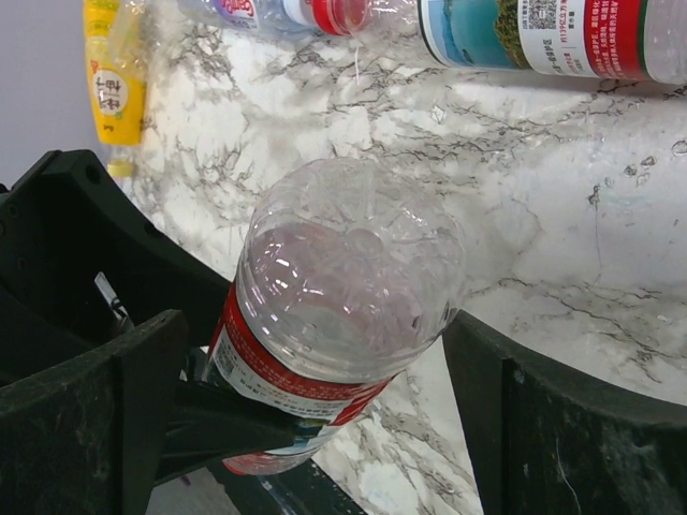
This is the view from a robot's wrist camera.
What's the camera depth reading for point x=267, y=393? In centimeters, please. Reply in plain English. -> I'd estimate 15.3cm.
Could you check if point x=271, y=175 is closer to the camera than 16cm? -> no
From the camera's point of view, how much farther is point x=2, y=74 than point x=272, y=243? In centimeters, please. Reply in plain English. -> 50.9cm behind.
distance from point x=239, y=219 to point x=267, y=393? In centimeters, please. Reply in plain English. -> Just about 30.6cm.
Point x=110, y=163 is less than 100cm from camera, true? -> yes
Let me know the depth of point x=239, y=219. In centimeters, please. Reply in plain English. -> About 43.9cm.
How far is point x=272, y=243 located from point x=2, y=74? In centimeters, please. Reply in plain English. -> About 72.8cm.
